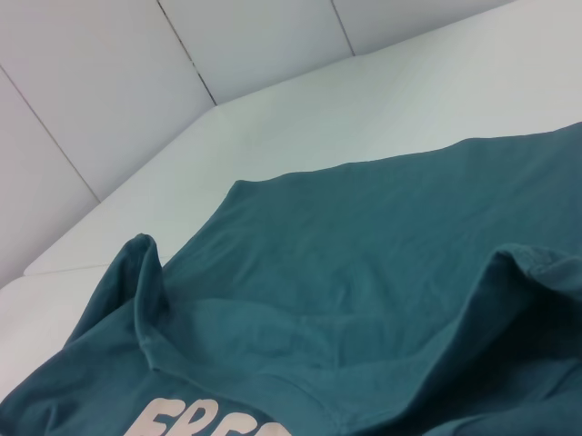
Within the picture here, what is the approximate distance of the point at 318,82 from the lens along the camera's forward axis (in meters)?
1.039

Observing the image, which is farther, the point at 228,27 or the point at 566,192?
the point at 228,27

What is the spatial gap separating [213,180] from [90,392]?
1.379 feet

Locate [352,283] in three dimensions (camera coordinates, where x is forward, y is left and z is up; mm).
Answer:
(434, -45, -50)

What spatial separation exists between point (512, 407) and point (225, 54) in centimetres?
108.5

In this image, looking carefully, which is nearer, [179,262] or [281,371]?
[281,371]

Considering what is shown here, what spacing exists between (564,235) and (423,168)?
19.6cm

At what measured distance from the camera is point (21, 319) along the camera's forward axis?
28.32 inches

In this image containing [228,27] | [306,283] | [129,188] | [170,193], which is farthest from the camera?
[228,27]

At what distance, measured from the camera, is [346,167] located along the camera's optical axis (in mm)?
636

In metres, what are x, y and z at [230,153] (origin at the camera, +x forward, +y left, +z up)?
(0.918, 0.109, 0.113)

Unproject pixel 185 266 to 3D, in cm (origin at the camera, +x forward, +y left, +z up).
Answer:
(61.0, 12.3, -5.1)

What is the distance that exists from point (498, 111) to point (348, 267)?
25.6 cm

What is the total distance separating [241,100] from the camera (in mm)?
1234

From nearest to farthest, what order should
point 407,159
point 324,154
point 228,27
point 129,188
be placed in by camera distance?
point 407,159, point 324,154, point 129,188, point 228,27

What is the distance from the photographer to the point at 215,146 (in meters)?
0.998

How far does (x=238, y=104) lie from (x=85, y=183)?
14.29 inches

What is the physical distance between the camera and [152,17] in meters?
1.217

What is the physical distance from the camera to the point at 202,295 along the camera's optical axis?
53.4 cm

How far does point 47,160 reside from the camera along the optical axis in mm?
1011

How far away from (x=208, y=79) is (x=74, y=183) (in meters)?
0.414

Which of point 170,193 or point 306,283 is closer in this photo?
point 306,283

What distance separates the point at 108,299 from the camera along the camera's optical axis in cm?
56.2
